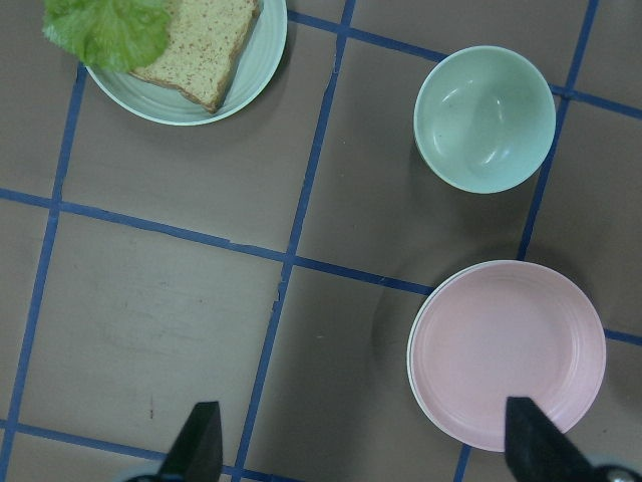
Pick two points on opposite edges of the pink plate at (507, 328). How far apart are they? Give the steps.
Real size ≈ 20.4 cm
Edge pixels: (411, 381), (600, 324)
Apparent size = √((600 − 411)² + (381 − 324)²) = 197 px
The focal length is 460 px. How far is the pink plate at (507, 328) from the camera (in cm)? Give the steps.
Distance = focal length × real size ÷ apparent size = 460 × 20.4 ÷ 197 = 47.6 cm
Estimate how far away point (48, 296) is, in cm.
47.3
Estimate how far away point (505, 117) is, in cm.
47.1
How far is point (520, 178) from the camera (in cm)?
44.3
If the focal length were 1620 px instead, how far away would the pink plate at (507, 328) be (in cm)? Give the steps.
Distance = focal length × real size ÷ apparent size = 1620 × 20.4 ÷ 197 = 167.8 cm
